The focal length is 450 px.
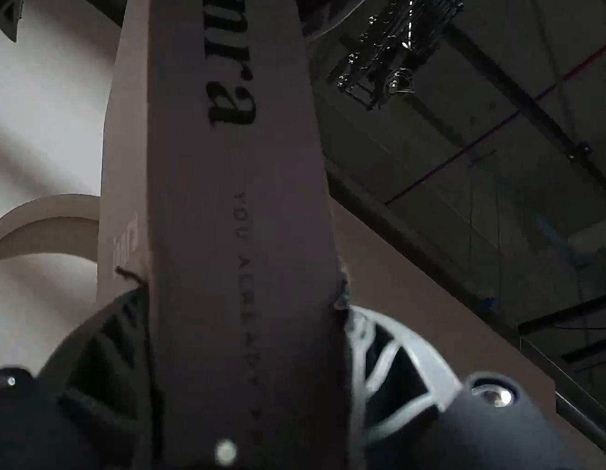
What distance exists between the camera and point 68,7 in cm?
187.6

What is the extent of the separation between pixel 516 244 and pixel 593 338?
3.707 ft

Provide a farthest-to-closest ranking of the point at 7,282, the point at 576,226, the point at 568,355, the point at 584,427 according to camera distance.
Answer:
1. the point at 576,226
2. the point at 568,355
3. the point at 584,427
4. the point at 7,282

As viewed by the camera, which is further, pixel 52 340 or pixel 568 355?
pixel 568 355

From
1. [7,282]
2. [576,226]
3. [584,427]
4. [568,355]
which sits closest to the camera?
[7,282]

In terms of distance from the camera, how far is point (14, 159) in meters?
1.42

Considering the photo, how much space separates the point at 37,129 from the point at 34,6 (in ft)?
2.37

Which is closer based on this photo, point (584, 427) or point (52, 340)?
point (52, 340)

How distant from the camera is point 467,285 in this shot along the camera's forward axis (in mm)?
2713

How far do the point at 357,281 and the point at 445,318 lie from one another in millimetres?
601

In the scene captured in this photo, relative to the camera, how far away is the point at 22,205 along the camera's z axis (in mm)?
1379

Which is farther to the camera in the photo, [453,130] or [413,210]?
[413,210]

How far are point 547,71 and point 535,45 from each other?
0.800 feet

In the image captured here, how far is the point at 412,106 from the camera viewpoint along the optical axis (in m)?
3.86

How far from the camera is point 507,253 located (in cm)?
468.4

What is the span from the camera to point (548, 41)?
10.441ft

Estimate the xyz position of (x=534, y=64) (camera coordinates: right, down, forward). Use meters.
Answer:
(1.795, -1.270, 3.338)

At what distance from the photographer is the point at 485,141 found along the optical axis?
3.92 m

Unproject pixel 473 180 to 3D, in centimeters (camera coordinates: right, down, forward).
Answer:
(158.6, -48.7, 422.9)

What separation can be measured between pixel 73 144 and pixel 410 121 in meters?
3.07

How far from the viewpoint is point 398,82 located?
88.7cm

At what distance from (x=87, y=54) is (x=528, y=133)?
11.327ft

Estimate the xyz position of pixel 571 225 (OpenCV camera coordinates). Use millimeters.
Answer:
(2549, -56, 4288)
